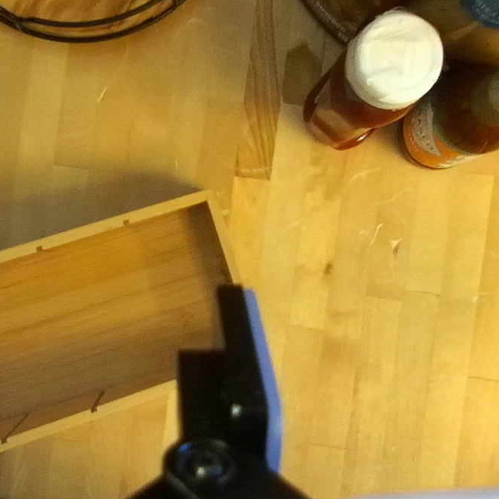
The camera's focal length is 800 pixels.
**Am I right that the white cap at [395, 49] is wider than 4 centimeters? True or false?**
true

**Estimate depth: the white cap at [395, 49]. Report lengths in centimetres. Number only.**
46.5

